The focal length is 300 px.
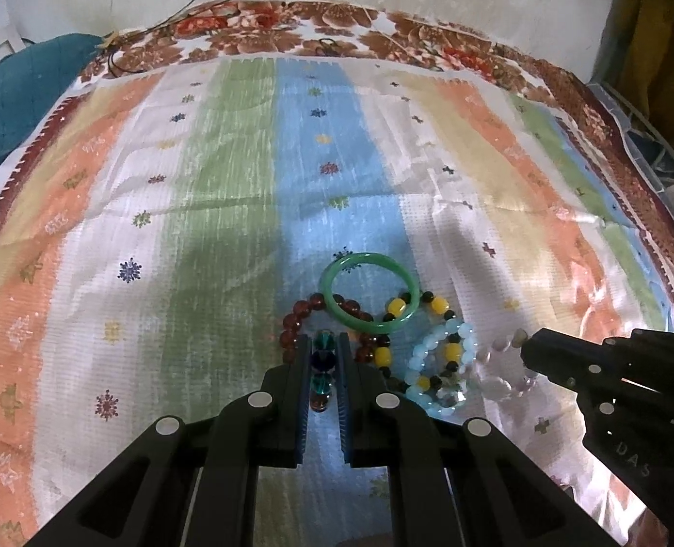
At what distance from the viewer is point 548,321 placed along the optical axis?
23.6 centimetres

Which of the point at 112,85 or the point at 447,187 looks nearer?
the point at 447,187

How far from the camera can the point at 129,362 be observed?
0.552ft

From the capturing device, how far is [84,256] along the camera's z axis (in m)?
0.202

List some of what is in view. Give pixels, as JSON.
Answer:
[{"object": "teal cushion", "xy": [2, 112]}, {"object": "multicoloured bead bracelet", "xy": [322, 369]}, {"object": "clear bead bracelet", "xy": [502, 364]}, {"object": "yellow-and-black bead bracelet", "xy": [436, 306]}, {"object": "green bangle", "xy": [368, 294]}, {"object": "dark red bead bracelet", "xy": [293, 323]}]

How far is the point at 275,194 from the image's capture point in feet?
0.887

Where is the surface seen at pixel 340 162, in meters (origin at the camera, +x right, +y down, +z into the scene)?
(0.005, -0.120, 0.305)

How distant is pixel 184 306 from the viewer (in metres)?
0.201

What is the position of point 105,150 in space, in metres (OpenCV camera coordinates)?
(-0.298, -0.160, 0.275)

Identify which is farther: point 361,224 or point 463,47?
point 463,47

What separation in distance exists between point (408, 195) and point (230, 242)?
0.175 m

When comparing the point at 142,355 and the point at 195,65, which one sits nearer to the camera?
the point at 142,355

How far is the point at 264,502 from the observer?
13.8 centimetres

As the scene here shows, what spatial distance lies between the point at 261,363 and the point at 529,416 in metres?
0.216

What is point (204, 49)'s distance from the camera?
0.452 metres

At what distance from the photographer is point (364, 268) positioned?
0.242 metres

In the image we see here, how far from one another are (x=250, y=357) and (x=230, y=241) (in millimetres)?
101

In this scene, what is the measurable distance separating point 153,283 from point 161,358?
6.5cm
